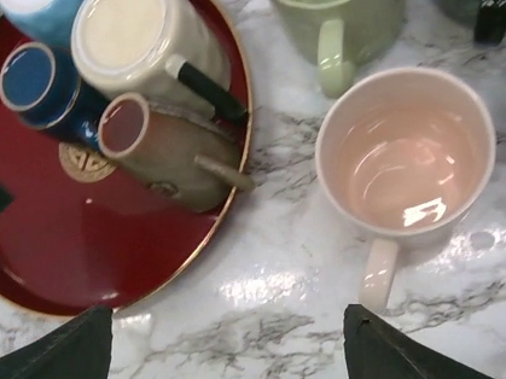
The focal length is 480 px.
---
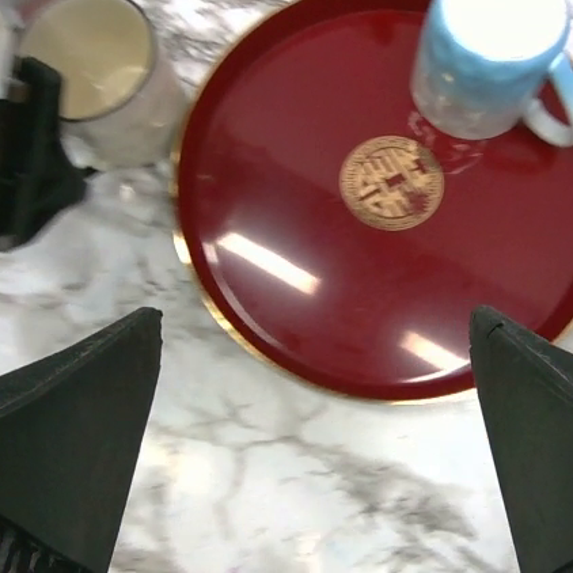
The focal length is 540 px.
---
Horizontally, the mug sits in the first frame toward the right.
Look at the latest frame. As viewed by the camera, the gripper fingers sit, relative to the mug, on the left.
